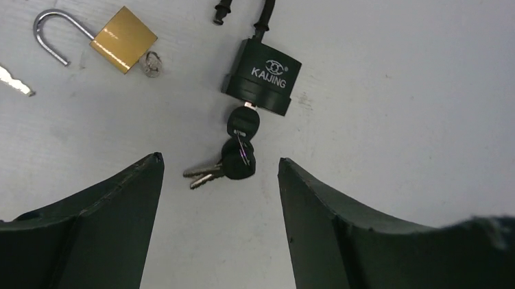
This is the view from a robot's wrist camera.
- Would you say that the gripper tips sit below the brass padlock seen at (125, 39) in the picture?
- Yep
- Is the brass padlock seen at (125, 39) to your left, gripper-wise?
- Yep
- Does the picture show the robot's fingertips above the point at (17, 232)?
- Yep
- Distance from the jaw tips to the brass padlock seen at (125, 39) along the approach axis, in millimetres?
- 99 millimetres
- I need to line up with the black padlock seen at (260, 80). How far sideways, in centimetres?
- 2.8 centimetres right
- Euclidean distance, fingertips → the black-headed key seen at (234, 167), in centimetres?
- 10.9 centimetres
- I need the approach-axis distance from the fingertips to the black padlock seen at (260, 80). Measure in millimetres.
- 96 millimetres
